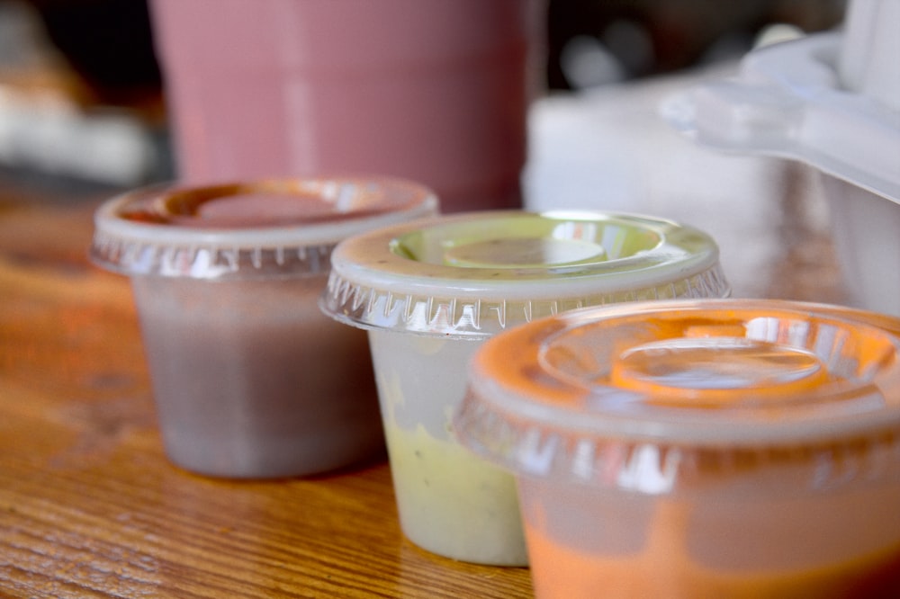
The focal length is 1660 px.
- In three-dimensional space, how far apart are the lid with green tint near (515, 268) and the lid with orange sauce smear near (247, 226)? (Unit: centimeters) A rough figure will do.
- approximately 6 centimetres
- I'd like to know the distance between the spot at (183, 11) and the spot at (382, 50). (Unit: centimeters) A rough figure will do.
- approximately 5 centimetres
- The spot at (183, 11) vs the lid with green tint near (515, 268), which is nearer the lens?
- the lid with green tint near (515, 268)
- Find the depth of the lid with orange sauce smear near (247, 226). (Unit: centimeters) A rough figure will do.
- approximately 30 centimetres
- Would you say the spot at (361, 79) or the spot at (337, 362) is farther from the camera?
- the spot at (361, 79)
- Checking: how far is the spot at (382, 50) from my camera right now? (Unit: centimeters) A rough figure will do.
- approximately 39 centimetres
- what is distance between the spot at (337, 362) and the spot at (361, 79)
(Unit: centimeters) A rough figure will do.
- approximately 11 centimetres
